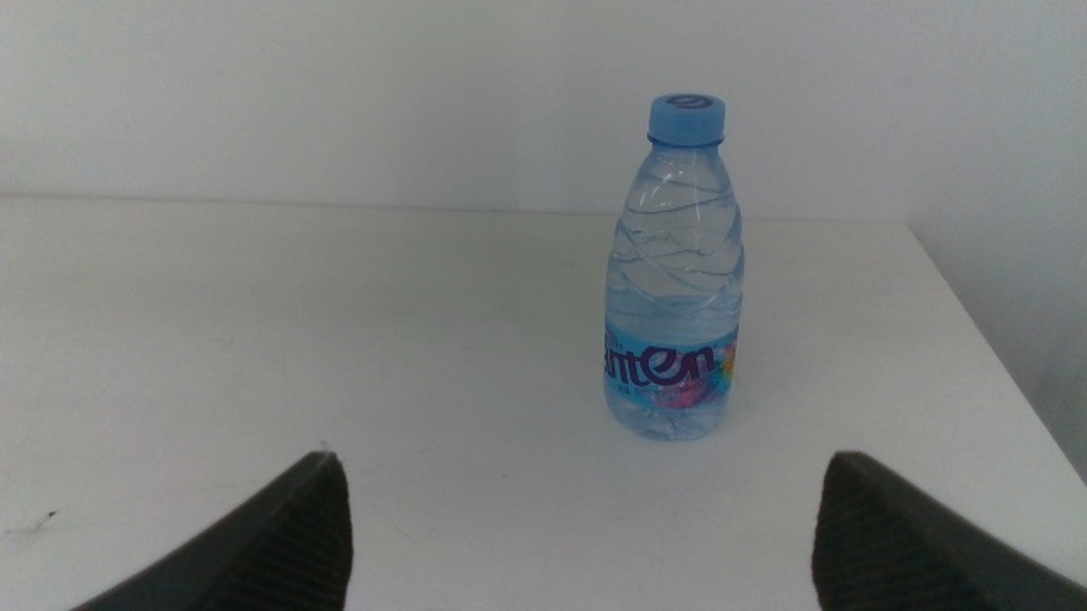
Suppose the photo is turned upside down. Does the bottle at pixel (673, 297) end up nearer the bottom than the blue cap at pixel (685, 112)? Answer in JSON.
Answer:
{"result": "no"}
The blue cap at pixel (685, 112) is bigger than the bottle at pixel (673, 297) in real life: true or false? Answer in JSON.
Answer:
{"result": "false"}
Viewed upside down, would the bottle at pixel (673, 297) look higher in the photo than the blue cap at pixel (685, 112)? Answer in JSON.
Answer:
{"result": "yes"}
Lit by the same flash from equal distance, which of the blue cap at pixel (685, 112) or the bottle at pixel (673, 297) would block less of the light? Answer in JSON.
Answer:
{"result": "the blue cap"}
